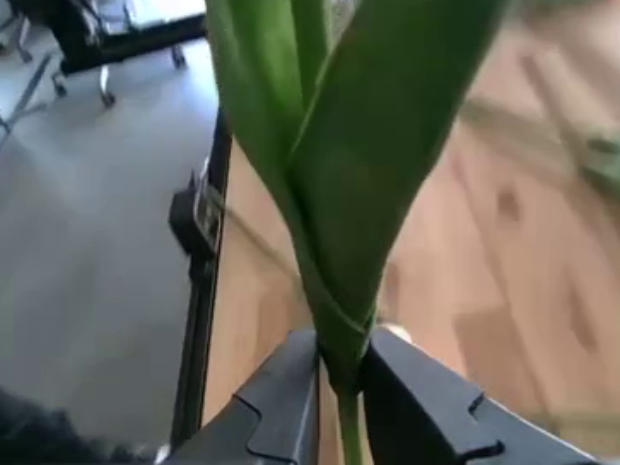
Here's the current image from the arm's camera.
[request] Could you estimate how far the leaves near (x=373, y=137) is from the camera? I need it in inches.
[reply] 3.1 in
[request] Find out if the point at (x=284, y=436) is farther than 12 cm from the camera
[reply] no
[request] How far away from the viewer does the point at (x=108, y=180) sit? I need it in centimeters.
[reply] 222.1 cm
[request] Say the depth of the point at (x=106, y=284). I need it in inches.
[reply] 70.5 in
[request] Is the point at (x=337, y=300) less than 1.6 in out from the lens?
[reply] no
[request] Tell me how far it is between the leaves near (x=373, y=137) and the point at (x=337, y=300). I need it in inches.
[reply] 1.1 in
